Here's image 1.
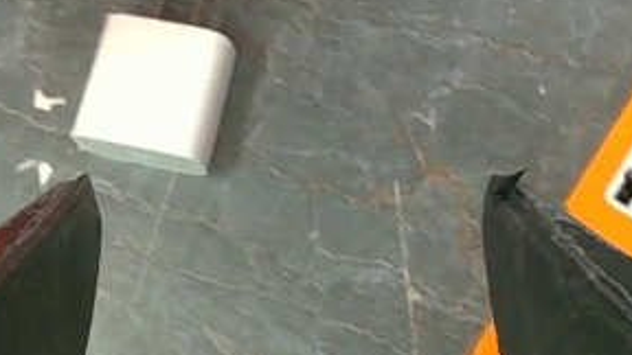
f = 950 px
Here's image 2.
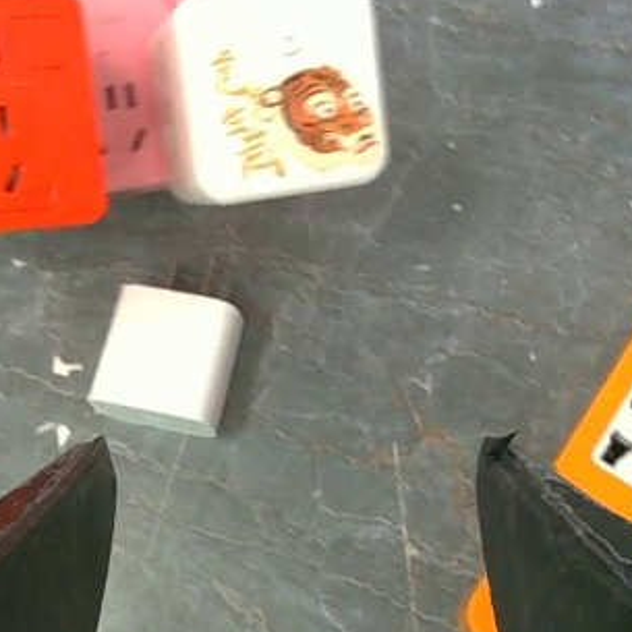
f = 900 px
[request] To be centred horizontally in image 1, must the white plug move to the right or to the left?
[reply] Right.
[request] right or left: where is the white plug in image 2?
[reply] Left.
